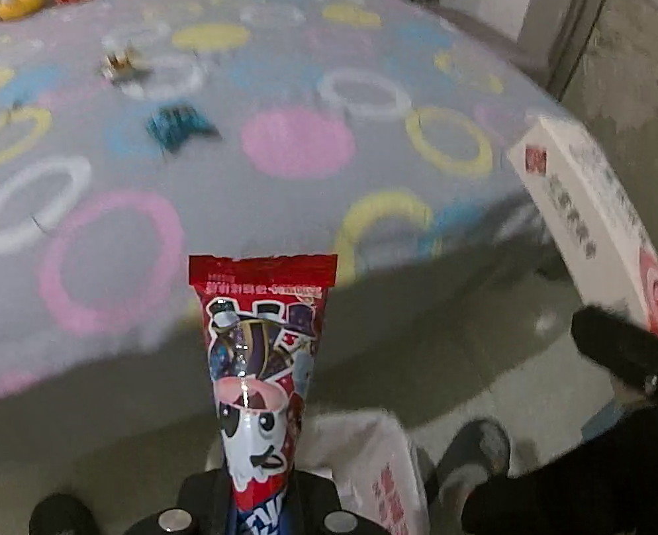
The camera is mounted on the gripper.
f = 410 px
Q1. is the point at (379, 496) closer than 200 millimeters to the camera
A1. no

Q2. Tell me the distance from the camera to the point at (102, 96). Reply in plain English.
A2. In camera coordinates, the point at (102, 96) has a depth of 368 millimeters.

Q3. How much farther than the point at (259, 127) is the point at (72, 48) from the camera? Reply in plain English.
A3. The distance from the camera to the point at (72, 48) exceeds that to the point at (259, 127) by 125 millimeters.

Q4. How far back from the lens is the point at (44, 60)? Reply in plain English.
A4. Looking through the camera, the point at (44, 60) is about 440 millimeters away.

